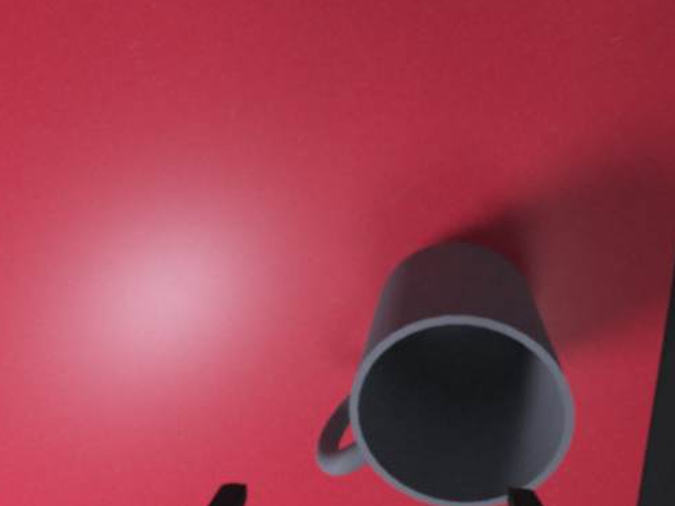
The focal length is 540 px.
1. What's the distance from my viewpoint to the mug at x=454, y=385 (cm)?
Approx. 27.6 centimetres.
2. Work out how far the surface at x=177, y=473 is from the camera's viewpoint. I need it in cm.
Approx. 33.4 centimetres.
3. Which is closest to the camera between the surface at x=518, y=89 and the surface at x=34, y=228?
The surface at x=518, y=89.
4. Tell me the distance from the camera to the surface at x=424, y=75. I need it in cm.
Approx. 23.6 centimetres.
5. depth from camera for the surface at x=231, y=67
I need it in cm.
Approx. 25.2 centimetres.
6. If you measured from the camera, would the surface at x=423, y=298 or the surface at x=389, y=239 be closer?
The surface at x=423, y=298.
